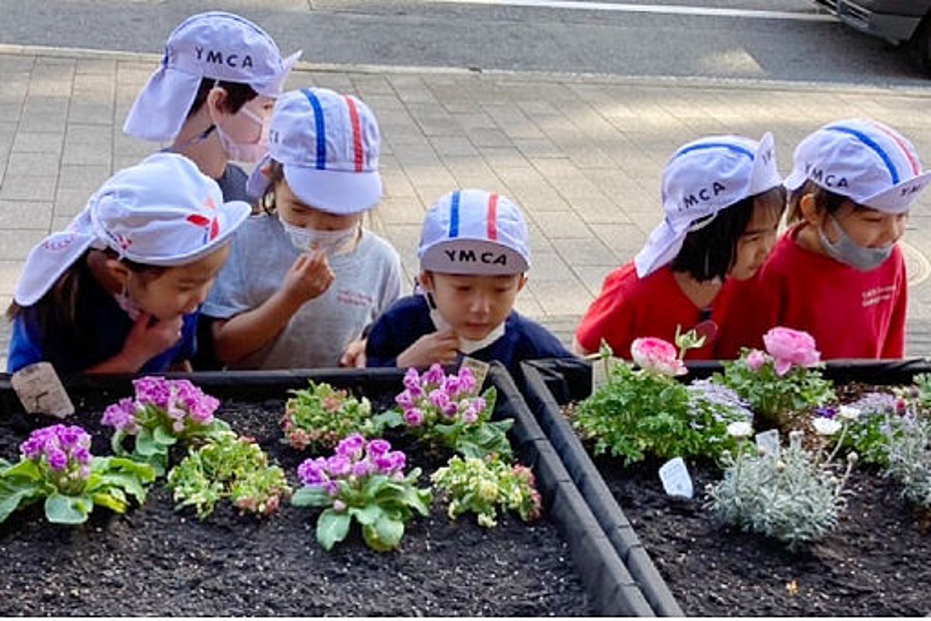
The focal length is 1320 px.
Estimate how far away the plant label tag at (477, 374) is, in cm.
264.8
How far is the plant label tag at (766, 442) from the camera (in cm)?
243.2
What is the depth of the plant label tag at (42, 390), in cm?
249.6
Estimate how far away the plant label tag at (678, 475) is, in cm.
246.1
